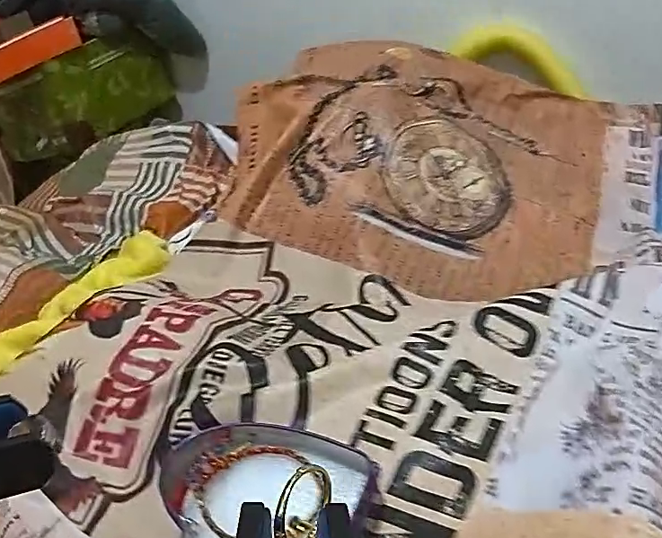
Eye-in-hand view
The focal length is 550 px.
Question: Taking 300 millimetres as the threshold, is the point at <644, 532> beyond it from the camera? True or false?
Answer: false

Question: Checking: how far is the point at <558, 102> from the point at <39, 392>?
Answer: 640 millimetres

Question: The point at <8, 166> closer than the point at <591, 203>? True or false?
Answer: false

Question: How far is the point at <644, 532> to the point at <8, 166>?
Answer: 1930 millimetres

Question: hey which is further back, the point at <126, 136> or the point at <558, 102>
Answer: the point at <126, 136>

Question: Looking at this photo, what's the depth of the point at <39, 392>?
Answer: 322 millimetres

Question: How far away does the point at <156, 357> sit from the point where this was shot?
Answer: 331 millimetres

